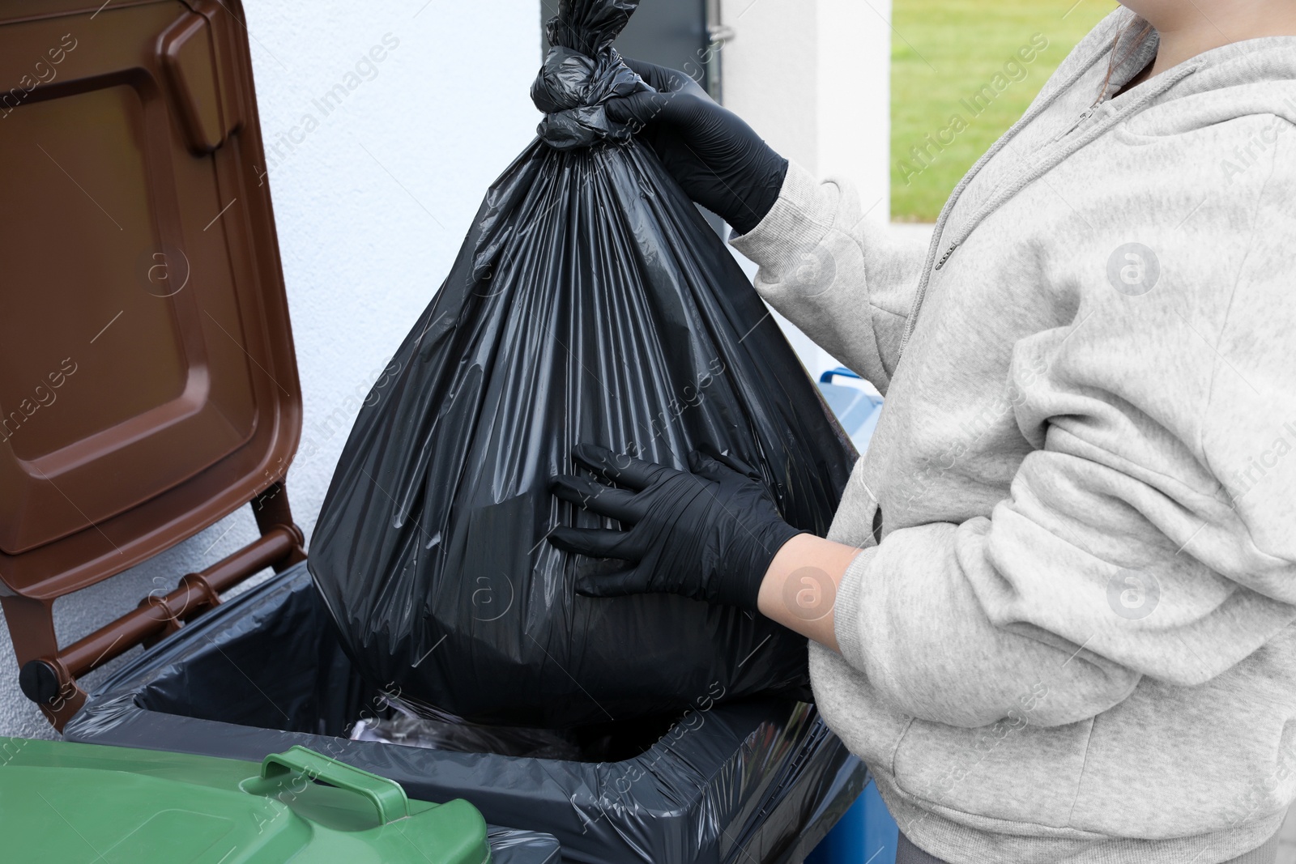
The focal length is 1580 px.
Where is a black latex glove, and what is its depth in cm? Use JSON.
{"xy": [674, 527], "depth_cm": 117.9}
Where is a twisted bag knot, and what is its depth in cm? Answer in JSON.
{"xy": [582, 96], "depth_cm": 126.1}
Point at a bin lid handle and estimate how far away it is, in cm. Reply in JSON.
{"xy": [341, 779], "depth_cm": 106.7}
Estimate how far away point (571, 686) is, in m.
1.24
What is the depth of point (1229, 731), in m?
1.08
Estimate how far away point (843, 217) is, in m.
1.37
